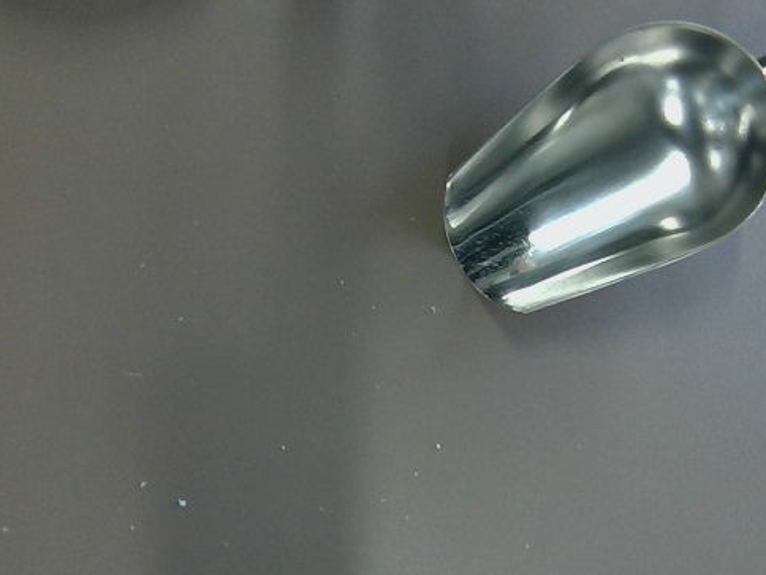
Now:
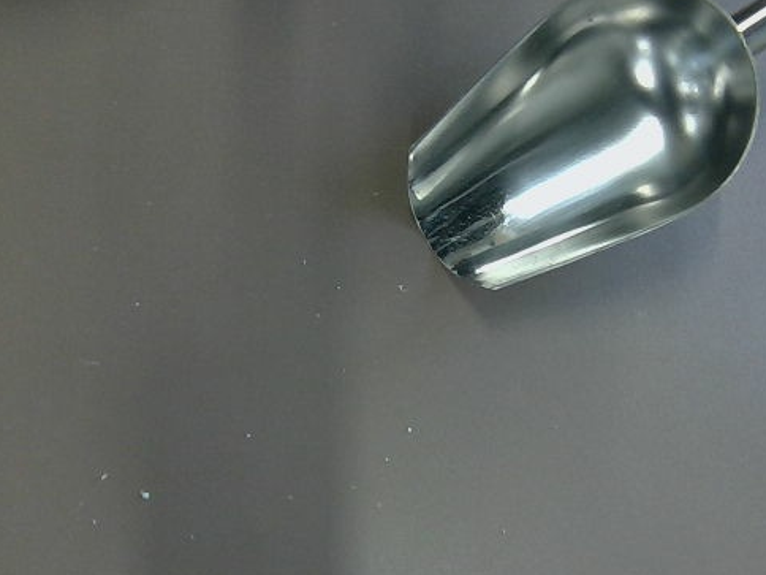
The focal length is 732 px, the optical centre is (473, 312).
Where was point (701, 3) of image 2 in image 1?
[728, 47]
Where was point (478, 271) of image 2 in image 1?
[509, 295]
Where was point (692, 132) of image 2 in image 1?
[717, 167]
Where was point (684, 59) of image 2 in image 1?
[711, 99]
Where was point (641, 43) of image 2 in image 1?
[670, 83]
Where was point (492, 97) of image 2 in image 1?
[527, 131]
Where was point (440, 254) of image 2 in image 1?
[472, 277]
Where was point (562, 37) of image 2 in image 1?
[595, 76]
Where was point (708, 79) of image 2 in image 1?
[733, 118]
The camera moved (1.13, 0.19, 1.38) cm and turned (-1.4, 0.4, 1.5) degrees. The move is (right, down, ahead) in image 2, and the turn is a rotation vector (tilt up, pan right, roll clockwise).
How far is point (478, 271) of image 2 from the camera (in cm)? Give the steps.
In image 1: (509, 295)
Lens distortion: small
Corrected for the turn = (509, 295) rotated by (1.4, -0.4, -1.5) degrees = (503, 276)
Shift in x = 503 − 478 = 25 px
Pixels from centre = 503 − 473 = 30 px
Depth = (focal length × move right − pixels from centre × move ahead) / shift = (732 × 1.13 − 30 × 1.38) / 25 = (827.16 − 41.4) / 25 = 785.76 / 25 = 31.4 cm
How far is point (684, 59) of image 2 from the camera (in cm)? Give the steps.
In image 1: (711, 99)
Lens distortion: small
Corrected for the turn = (711, 99) rotated by (1.4, -0.4, -1.5) degrees = (701, 74)
Shift in x = 701 − 684 = 17 px
Pixels from centre = 701 − 473 = 228 px
Depth = (focal length × move right − pixels from centre × move ahead) / shift = (732 × 1.13 − 228 × 1.38) / 17 = (827.16 − 314.64) / 17 = 512.52 / 17 = 30.1 cm
